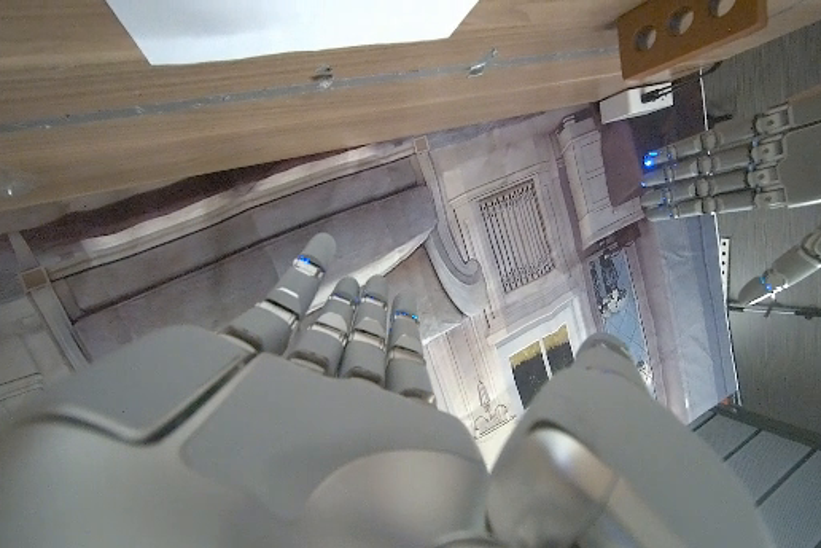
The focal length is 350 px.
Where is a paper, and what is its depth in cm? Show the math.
Position in the image: (295, 24)
Edge pixels: (128, 32), (452, 32)
Size in pixels = 452 - 128 = 324 px
Real size: about 21.5 cm
Depth = focal length * real size / size in pixels = 350 * 21.5 / 324 = 23.2 cm
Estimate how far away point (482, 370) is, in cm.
73.0
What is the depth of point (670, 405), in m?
0.969
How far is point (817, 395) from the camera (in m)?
1.591
